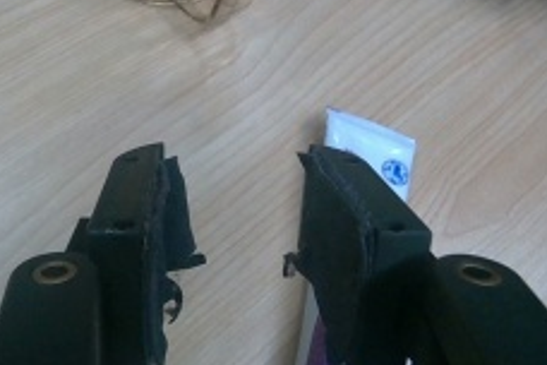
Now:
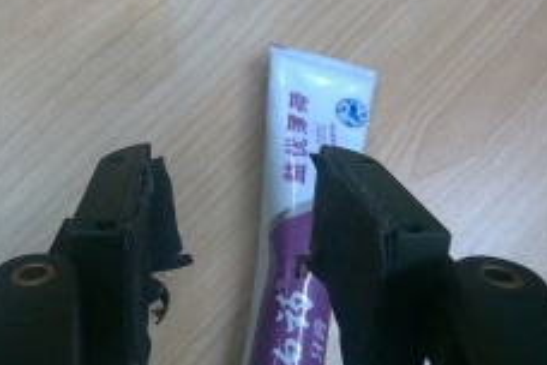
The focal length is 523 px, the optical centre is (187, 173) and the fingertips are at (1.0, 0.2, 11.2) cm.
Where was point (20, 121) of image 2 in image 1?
[99, 151]
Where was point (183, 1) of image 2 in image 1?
[249, 64]
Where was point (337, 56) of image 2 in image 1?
[381, 123]
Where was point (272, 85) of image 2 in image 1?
[327, 141]
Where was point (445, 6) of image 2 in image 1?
[473, 90]
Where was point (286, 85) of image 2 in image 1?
[340, 142]
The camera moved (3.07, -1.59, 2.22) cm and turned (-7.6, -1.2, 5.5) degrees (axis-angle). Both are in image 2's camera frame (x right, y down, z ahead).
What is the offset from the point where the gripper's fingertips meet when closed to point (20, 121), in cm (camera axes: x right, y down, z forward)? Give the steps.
In image 1: (99, 151)
Lens distortion: small
Corrected for the turn = (99, 151) rotated by (7.6, 1.2, -5.5) degrees = (104, 89)
Shift in x = 104 − 20 = 84 px
Pixels from centre = 104 − 187 = -83 px
Depth = (focal length × move right − pixels from centre × move ahead) ÷ shift = (523 × 3.07 − (-83) × 2.22) ÷ 84 = (1605.61 − (-184.26)) ÷ 84 = 1789.87 ÷ 84 = 21.3 cm
Right of the camera = (x − centre x) × depth ÷ focal length = (20 − 187) × 21.3 ÷ 523 = -6.8 cm
Down from the camera = (y − centre y) × depth ÷ focal length = (121 − 173) × 21.3 ÷ 523 = -2.1 cm
From the fingertips = (right, down, depth) − fingertips = (-6.8, -2.1, 21.3) − (1.0, 0.2, 11.2) = (-7.8, -2.3, 10.1) cm
Would closing now pinch that exact spot? no
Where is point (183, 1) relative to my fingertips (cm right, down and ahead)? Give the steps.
In image 1: (249, 64)
Lens distortion: small
Corrected for the turn = (249, 64) rotated by (7.6, 1.2, -5.5) degrees = (248, -17)
Shift in x = 248 − 183 = 65 px
Pixels from centre = 248 − 187 = 61 px
Depth = (focal length × move right − pixels from centre × move ahead) ÷ shift = (523 × 3.07 − 61 × 2.22) ÷ 65 = (1605.61 − 135.42) ÷ 65 = 1470.19 ÷ 65 = 22.6 cm
Right of the camera = (x − centre x) × depth ÷ focal length = (183 − 187) × 22.6 ÷ 523 = -0.2 cm
Down from the camera = (y − centre y) × depth ÷ focal length = (1 − 173) × 22.6 ÷ 523 = -7.4 cm
From the fingertips = (right, down, depth) − fingertips = (-0.2, -7.4, 22.6) − (1.0, 0.2, 11.2) = (-1.2, -7.6, 11.4) cm
Would closing now pinch that exact spot? no
